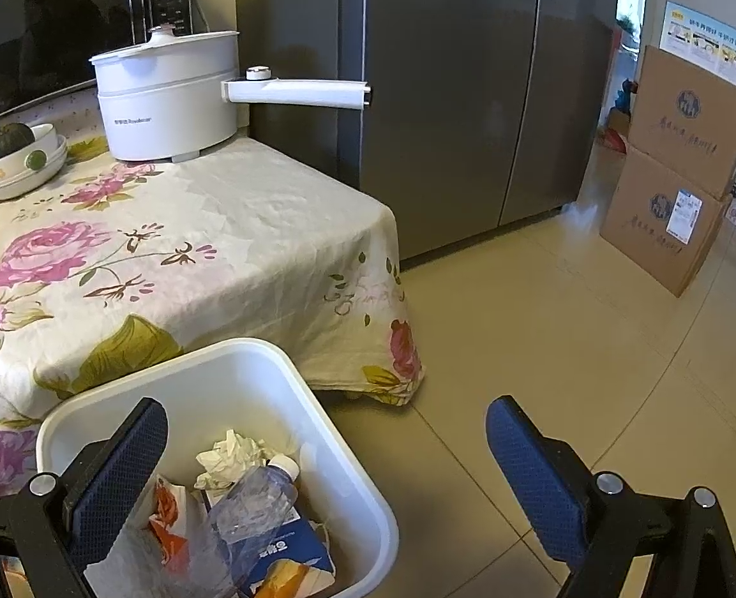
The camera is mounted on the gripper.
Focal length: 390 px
depth from camera for the grey fridge at <457, 68>
Measure in inches.
22.3 inches

As seen in the photo, which lies farther from the camera: the surface at <174, 209> or the surface at <304, 124>?
The surface at <304, 124>

Point to the white trash bin, then give the depth in inches.
<368, 489>, 9.0 inches

Please report the distance between the lens and the surface at <463, 22>. Measure in inches.
20.3 inches

Identify the one closer to the camera: the surface at <537, 211> or the crumpled tissue at <230, 454>.
The crumpled tissue at <230, 454>

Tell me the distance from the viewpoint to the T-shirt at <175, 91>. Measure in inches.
I don't see any T-shirt in this image.

the depth at the blue carton at <294, 547>, in inches?
12.0 inches

